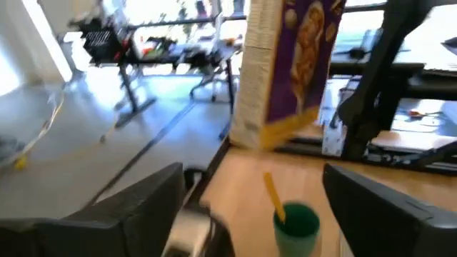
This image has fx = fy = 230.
I need to point straight at the cup at 294,232. How much left/right, how much up/down? Measure in cm. Round it. Just the number. Positive means right and down.
[+11, +27]
The cup at 294,232: how far in front of the fingers, along the direction the hand points? Measure in cm. Round it. Just the number.
24
